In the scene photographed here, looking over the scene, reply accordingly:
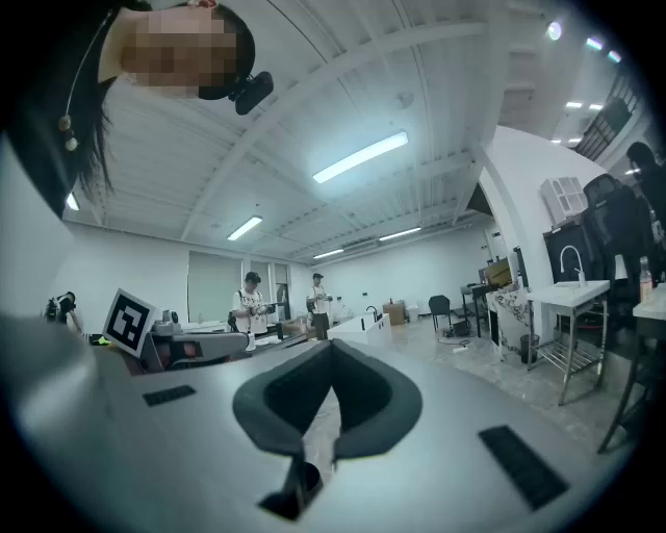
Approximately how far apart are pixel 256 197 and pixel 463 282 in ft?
18.568

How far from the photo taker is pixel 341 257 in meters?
5.437

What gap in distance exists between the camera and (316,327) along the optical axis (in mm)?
3184

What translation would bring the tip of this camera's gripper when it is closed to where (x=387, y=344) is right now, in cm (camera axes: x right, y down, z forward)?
(108.3, 147.5, 265.7)

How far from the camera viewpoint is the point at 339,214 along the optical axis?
3430 mm

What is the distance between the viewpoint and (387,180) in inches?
93.25

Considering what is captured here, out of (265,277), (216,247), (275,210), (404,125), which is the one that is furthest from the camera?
(265,277)

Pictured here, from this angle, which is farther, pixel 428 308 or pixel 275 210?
pixel 428 308

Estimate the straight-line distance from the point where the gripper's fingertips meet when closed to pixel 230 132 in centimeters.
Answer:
210.1

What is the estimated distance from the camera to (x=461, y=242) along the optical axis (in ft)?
13.276

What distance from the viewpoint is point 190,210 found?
2173 millimetres

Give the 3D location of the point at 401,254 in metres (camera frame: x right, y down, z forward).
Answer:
(2.307, -0.359, 4.985)

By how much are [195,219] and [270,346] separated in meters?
2.592

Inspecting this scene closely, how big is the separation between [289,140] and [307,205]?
4.631ft

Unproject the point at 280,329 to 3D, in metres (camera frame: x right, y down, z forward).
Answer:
(-0.516, 0.643, 1.465)

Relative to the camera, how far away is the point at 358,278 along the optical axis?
5674 millimetres

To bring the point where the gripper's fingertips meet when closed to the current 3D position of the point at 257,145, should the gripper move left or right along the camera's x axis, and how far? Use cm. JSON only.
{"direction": "left", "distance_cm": 85.3}

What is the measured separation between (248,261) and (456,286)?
20.811ft

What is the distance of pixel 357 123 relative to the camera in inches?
54.31

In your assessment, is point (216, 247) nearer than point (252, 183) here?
No

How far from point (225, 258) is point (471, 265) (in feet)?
23.568

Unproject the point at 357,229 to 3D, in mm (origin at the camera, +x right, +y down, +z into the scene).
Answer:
(722, -1017, 4368)

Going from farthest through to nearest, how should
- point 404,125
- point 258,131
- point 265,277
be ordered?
1. point 265,277
2. point 404,125
3. point 258,131

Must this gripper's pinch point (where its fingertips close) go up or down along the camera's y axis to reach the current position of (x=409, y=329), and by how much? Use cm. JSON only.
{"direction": "down", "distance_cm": 155.1}

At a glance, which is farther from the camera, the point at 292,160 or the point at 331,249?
the point at 331,249

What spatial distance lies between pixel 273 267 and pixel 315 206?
9.958ft

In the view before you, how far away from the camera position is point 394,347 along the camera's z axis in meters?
2.596
